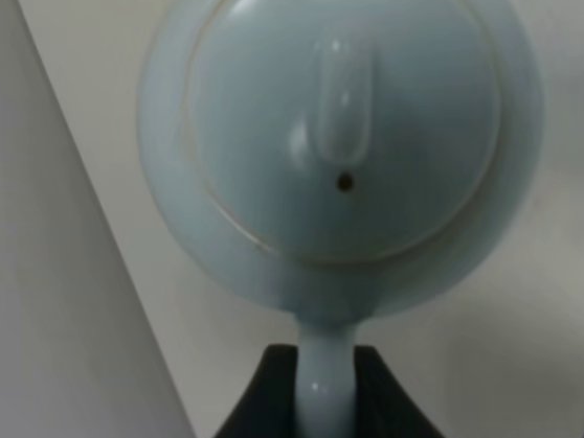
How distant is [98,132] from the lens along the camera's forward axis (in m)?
0.342

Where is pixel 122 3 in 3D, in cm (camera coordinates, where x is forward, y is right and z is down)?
(31.0, -8.2, -10.5)

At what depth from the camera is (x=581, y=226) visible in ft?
0.618

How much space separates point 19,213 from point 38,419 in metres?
0.106

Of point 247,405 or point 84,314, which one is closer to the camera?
point 247,405

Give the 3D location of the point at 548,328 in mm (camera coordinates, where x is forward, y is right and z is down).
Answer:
(201, 81, 35)

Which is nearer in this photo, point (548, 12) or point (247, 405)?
point (247, 405)

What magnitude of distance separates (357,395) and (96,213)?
303 millimetres

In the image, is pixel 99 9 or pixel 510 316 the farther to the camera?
pixel 99 9

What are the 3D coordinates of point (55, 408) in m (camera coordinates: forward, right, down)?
(0.326, -0.118, 0.095)

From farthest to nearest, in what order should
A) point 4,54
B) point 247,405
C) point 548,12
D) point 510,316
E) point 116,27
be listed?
point 4,54 → point 116,27 → point 510,316 → point 548,12 → point 247,405

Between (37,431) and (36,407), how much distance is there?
11 mm

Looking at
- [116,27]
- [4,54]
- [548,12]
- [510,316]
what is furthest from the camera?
[4,54]

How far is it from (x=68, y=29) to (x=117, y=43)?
0.037m

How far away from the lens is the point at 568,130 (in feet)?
0.607

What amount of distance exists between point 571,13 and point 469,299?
0.096 meters

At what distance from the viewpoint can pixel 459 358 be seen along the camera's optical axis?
0.225 m

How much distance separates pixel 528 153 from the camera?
0.623 feet

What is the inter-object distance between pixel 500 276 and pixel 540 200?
2.9cm

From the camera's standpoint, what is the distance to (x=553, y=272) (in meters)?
0.196

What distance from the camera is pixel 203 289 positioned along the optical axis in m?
0.313

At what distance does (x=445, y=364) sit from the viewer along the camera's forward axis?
0.229 metres

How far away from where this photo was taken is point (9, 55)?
369mm
